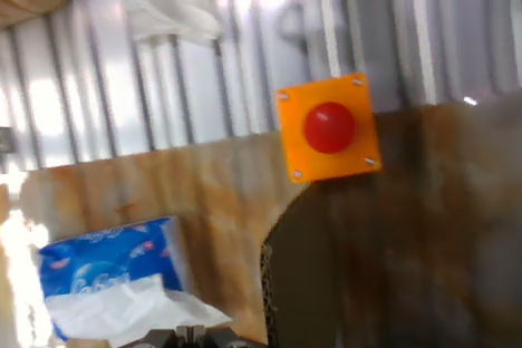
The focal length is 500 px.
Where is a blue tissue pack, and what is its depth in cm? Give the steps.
Location: (100, 260)
Endpoints: (42, 259), (184, 254)
Apparent size = √((184 − 42)² + (259 − 254)²) = 142 px
Actual size ≈ 14.1 cm
Distance from the camera = focal length × actual size / apparent size = 500 × 14.1 / 142 = 49.6 cm
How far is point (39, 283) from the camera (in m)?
0.487
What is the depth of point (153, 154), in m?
0.495
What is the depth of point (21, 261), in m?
0.532
